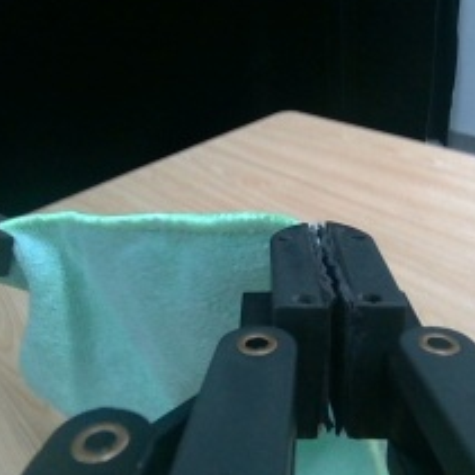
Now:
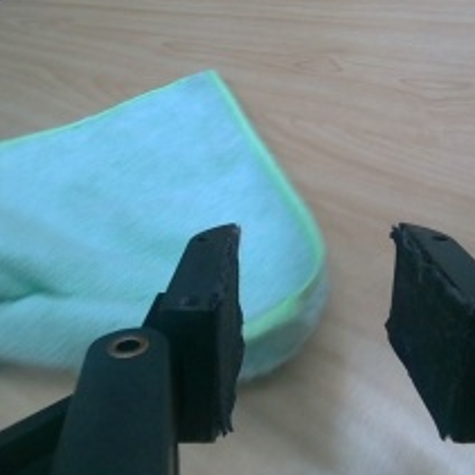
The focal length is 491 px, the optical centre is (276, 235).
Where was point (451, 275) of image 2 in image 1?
on the gripper
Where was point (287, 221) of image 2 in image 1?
out of view
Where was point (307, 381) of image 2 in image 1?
out of view
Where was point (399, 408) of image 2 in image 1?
out of view
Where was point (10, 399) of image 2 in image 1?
out of view
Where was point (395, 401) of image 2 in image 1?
out of view
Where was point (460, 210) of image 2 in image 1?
out of view
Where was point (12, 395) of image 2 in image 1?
out of view
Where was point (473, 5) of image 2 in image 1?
out of view
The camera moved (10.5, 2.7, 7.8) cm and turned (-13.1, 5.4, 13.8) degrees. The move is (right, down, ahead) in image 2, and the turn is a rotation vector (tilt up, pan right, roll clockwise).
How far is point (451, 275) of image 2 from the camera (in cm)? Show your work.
Match in image 1: it moves with the camera, so can't triangulate
Depth ≈ 8.2 cm
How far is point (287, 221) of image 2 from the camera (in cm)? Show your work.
Match in image 1: out of view, so can't triangulate
Depth ≈ 20.9 cm
